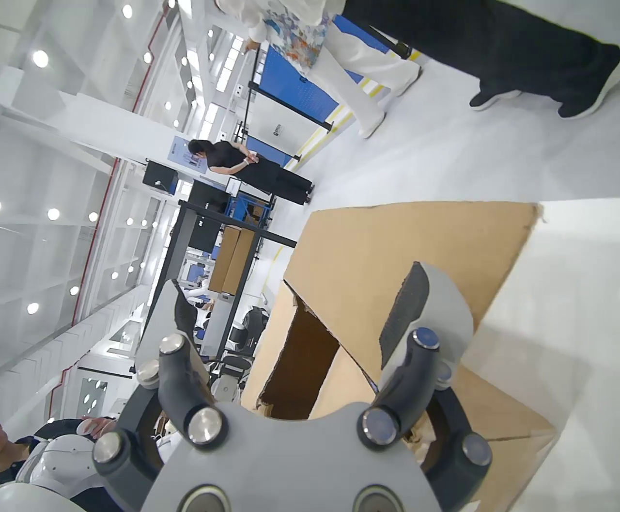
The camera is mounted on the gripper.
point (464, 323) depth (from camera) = 8 centimeters.
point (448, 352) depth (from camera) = 8 centimeters.
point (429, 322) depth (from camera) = 8 centimeters.
